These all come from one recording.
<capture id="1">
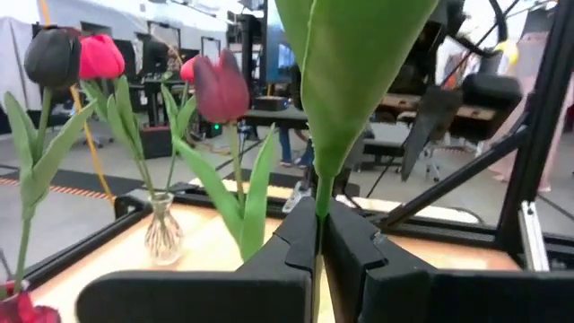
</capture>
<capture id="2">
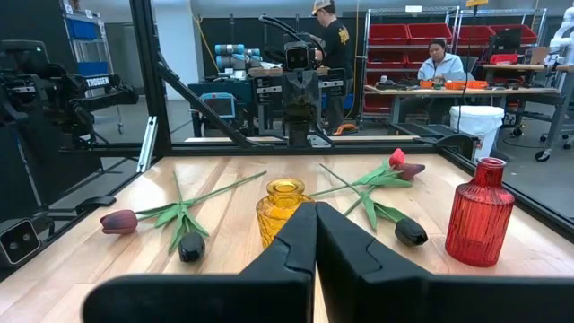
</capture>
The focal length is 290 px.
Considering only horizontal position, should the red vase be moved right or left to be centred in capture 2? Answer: left
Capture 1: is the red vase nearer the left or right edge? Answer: left
